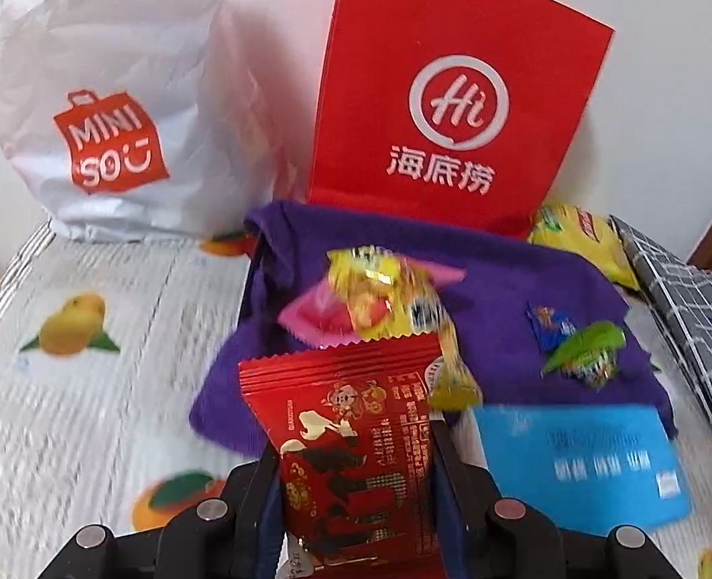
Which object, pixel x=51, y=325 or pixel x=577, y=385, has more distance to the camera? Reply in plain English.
Pixel x=577, y=385 is farther.
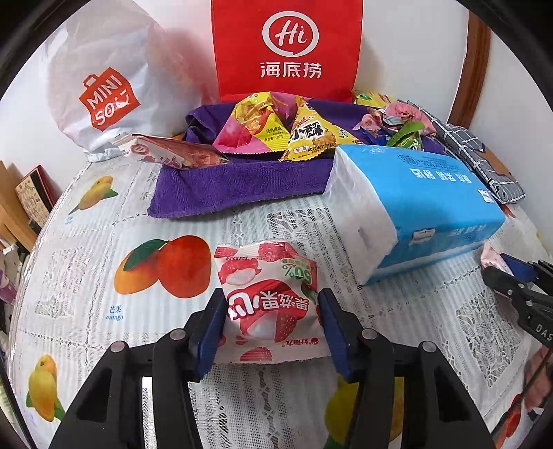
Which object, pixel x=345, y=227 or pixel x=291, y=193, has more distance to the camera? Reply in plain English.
Pixel x=291, y=193 is farther.
